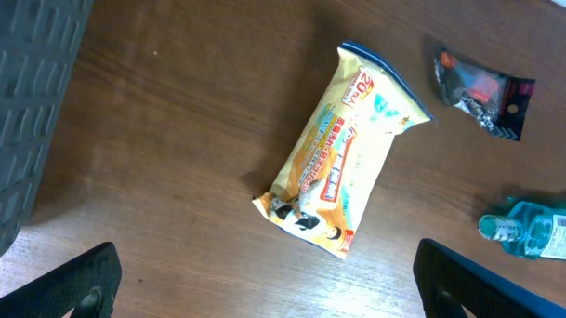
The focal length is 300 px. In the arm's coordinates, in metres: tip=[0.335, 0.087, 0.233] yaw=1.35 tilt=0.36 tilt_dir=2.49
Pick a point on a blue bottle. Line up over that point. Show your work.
Blue bottle: pixel (530, 231)
Going straight down, the gripper lands at: (234, 152)
Offset right in the picture ≈ 0.359 m
Offset up in the picture ≈ -0.096 m
Picture right, in the arm's axes = (cos(yaw), sin(yaw)) = (cos(1.35), sin(1.35)) = (0.219, 0.976)
Picture up, in the arm's axes = (-sin(yaw), cos(yaw)) = (-0.976, 0.219)
Move = offset right × picture right + offset up × picture up = 0.359 × (0.219, 0.976) + (-0.096) × (-0.976, 0.219) = (0.172, 0.329) m
Target = tip + move = (0.335, 0.087) + (0.172, 0.329) = (0.507, 0.416) m
Length of the move = √(0.172² + 0.329²) = 0.371 m
Lined up before the move (within 0.02 m)? 0.371 ≥ 0.02, so no
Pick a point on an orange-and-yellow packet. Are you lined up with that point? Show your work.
Orange-and-yellow packet: pixel (315, 201)
Going straight down, the gripper lands at: (234, 152)
Offset right in the picture ≈ 0.076 m
Offset up in the picture ≈ -0.041 m
Picture right, in the arm's axes = (cos(yaw), sin(yaw)) = (cos(1.35), sin(1.35)) = (0.219, 0.976)
Picture up, in the arm's axes = (-sin(yaw), cos(yaw)) = (-0.976, 0.219)
Move = offset right × picture right + offset up × picture up = 0.076 × (0.219, 0.976) + (-0.041) × (-0.976, 0.219) = (0.057, 0.065) m
Target = tip + move = (0.335, 0.087) + (0.057, 0.065) = (0.392, 0.152) m
Length of the move = √(0.057² + 0.065²) = 0.086 m
Lined up (within 0.02 m)? 0.086 ≥ 0.02, so no
